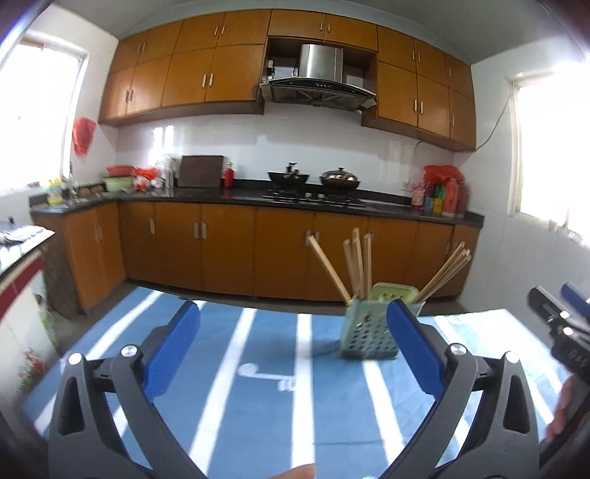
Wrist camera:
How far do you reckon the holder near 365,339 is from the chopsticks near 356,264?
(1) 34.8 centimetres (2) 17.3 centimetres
(2)
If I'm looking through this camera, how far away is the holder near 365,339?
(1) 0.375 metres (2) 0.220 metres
(1)
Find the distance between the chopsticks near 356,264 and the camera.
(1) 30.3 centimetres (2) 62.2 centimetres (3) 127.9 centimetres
(1)
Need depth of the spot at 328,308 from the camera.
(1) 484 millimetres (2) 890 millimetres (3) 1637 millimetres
(3)
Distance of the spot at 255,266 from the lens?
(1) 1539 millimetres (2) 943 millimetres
(1)
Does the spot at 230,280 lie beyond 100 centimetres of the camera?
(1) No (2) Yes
(2)
